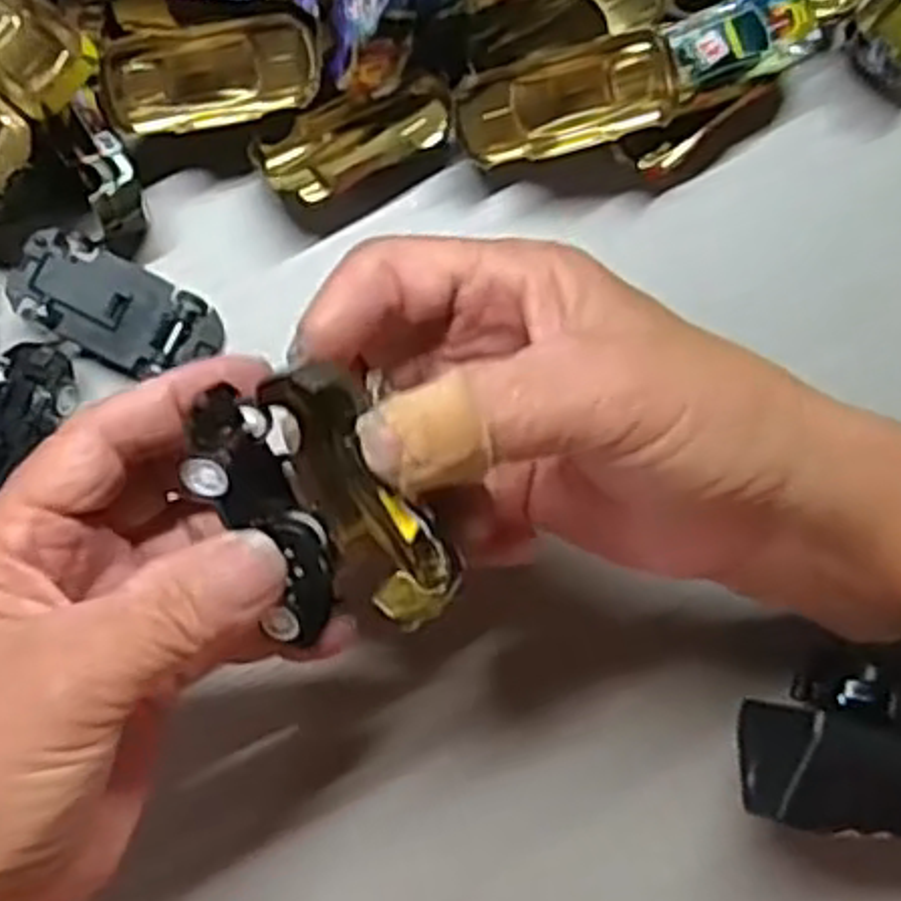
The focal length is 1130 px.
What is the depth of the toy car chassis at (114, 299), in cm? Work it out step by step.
Opposite edges: (23, 251), (222, 351)
Actual size ≈ 6.7 cm
Apparent size = √((222 − 23)² + (351 − 251)²) = 223 px
Depth = focal length × actual size ÷ apparent size = 1130 × 6.7 ÷ 223 = 34.0 cm
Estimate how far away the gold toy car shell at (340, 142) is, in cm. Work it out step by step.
Opposite edges: (263, 179), (448, 103)
Actual size ≈ 6.4 cm
Apparent size = √((448 − 263)² + (179 − 103)²) = 200 px
Depth = focal length × actual size ÷ apparent size = 1130 × 6.4 ÷ 200 = 36.2 cm
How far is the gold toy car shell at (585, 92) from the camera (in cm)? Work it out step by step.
Opposite edges: (456, 129), (679, 74)
Actual size ≈ 6.9 cm
Apparent size = √((679 − 456)² + (129 − 74)²) = 230 px
Depth = focal length × actual size ÷ apparent size = 1130 × 6.9 ÷ 230 = 33.9 cm
